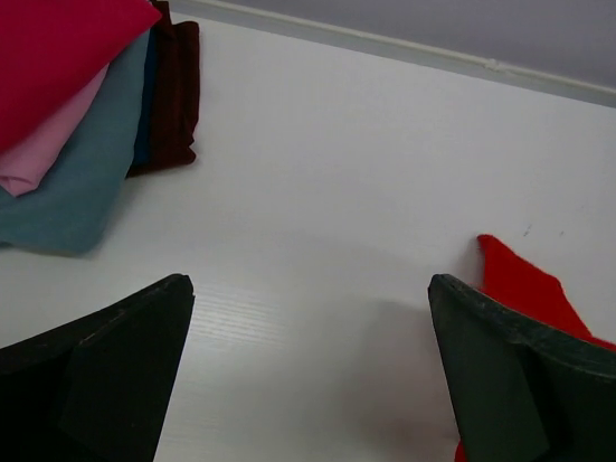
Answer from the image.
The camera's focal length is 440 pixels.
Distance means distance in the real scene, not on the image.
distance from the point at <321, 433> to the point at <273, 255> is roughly 0.177 m
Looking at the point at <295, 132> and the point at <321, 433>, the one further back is the point at <295, 132>.
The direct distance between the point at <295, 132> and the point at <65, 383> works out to 0.429 m.
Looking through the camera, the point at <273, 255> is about 0.448 m away.
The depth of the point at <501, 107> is 0.523 m.
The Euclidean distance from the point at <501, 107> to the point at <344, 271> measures 0.285 m.
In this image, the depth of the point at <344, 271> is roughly 0.450 m.
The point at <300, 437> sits 0.405 m from the camera.
